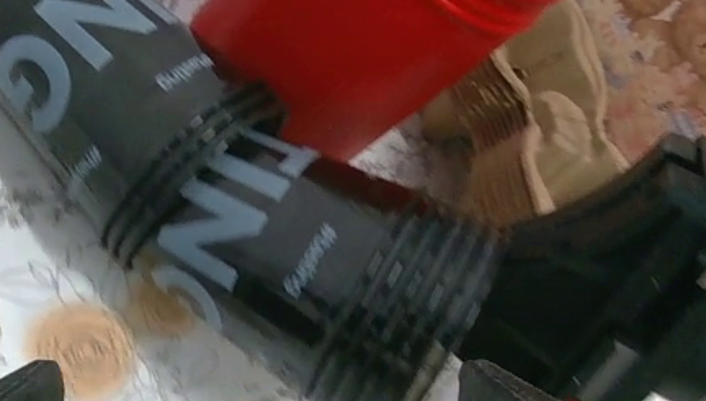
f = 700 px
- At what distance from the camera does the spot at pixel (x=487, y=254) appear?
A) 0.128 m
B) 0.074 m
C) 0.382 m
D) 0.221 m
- D) 0.221 m
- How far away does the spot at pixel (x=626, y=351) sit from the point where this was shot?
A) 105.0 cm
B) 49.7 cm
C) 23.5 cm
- C) 23.5 cm
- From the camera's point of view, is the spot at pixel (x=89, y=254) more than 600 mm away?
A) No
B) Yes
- A) No
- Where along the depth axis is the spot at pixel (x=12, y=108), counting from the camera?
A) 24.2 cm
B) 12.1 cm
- A) 24.2 cm
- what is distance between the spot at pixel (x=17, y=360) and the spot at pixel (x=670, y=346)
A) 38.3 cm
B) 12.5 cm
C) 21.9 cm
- C) 21.9 cm
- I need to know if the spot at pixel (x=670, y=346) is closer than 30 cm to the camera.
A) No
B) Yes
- B) Yes
